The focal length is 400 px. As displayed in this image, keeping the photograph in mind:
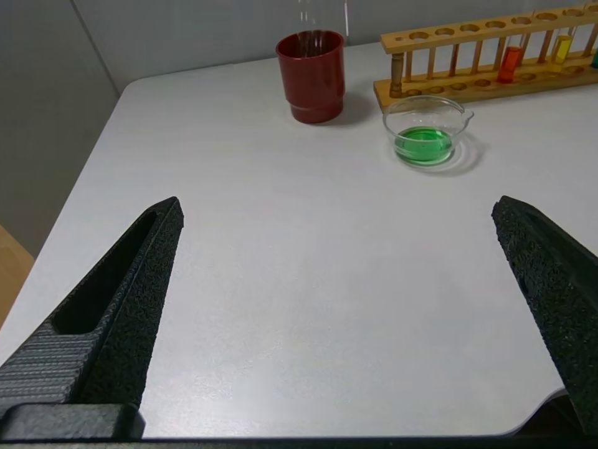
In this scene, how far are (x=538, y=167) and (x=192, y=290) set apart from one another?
0.357 meters

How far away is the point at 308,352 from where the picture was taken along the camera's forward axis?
0.300m

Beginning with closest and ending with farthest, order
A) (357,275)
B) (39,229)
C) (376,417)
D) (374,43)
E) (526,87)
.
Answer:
(376,417)
(357,275)
(526,87)
(374,43)
(39,229)

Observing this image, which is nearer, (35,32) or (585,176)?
(585,176)

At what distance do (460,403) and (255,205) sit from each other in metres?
0.261

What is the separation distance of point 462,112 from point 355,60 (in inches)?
8.53

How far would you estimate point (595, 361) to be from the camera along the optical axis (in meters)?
0.076

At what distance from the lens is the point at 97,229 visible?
43.4cm

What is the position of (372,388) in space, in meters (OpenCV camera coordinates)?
(0.051, 0.112, 0.274)

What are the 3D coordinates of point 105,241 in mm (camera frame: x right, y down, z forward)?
(-200, 18, 419)

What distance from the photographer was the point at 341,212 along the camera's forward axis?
1.293ft

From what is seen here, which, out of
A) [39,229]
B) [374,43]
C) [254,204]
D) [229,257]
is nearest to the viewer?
[229,257]

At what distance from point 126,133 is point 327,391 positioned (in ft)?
1.494

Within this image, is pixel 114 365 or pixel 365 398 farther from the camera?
pixel 365 398

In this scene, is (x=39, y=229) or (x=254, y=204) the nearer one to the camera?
(x=254, y=204)

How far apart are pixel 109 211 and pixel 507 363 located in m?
0.413

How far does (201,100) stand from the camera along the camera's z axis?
0.593 meters

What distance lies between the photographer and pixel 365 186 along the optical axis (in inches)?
16.33

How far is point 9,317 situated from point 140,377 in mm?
363

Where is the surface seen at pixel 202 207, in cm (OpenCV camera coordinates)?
(-10.3, -1.8, 43.1)

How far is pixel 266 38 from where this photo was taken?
0.657m

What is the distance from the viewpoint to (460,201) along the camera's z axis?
0.382m

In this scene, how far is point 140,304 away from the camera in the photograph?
0.301 ft
